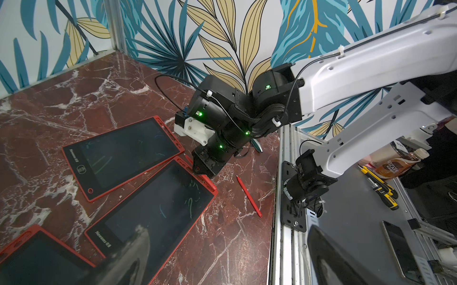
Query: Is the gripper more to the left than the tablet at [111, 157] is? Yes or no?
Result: No
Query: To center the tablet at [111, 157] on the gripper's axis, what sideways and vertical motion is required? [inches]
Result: left by 10.6 / down by 4.4
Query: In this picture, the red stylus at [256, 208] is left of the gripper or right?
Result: right
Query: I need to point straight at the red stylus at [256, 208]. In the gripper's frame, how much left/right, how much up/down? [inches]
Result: right by 2.9 / down by 9.7
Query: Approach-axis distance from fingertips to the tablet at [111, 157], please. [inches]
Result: 10.0
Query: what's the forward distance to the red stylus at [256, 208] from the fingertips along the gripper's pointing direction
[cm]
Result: 23.6
